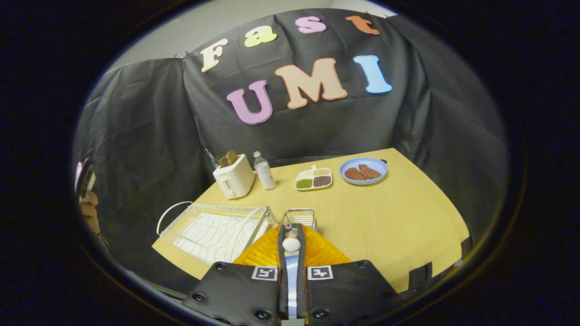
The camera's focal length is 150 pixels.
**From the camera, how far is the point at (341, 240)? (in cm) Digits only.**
32.5

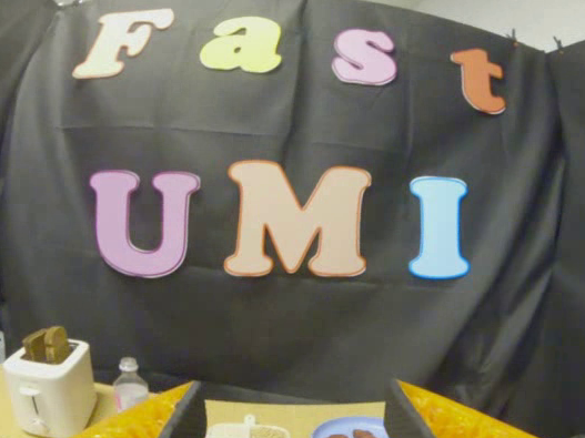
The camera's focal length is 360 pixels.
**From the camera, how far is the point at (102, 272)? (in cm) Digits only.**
84.0

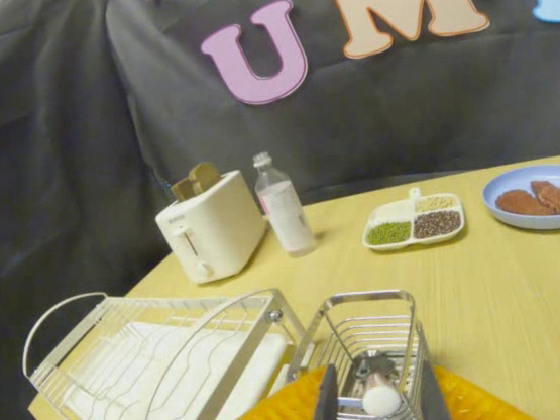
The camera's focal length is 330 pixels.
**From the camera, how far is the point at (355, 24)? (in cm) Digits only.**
64.8

